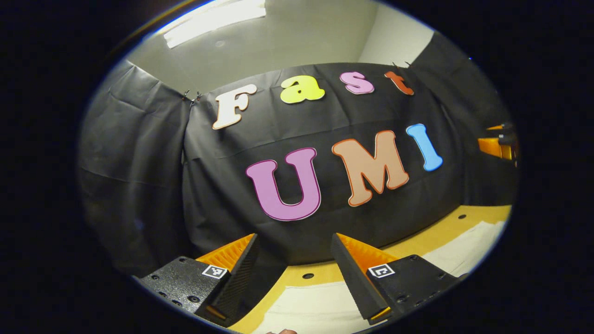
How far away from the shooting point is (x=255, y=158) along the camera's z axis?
26.15 inches

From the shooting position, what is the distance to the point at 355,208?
57.0 cm

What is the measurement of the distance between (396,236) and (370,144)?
1.766ft

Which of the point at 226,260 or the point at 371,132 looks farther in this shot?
the point at 371,132

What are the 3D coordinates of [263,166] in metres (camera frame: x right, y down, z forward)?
(-0.146, -0.015, 0.644)

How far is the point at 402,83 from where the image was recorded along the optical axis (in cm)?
69.7

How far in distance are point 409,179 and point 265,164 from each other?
679 mm

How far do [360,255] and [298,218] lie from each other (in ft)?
1.723

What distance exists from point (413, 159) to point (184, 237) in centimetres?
134.3

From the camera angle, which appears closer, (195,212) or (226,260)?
(226,260)

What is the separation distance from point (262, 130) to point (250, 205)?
16.15 inches

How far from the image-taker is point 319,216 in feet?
1.913

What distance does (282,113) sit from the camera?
709 millimetres

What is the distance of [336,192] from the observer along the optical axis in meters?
0.587

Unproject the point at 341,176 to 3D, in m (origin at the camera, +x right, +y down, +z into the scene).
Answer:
(0.187, 0.036, 0.597)

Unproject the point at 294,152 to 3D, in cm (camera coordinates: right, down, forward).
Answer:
(-0.7, -8.0, 63.1)

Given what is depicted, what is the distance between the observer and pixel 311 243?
584 mm

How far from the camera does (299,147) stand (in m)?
0.649

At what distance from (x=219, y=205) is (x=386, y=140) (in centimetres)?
90.5

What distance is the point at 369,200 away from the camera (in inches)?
22.34
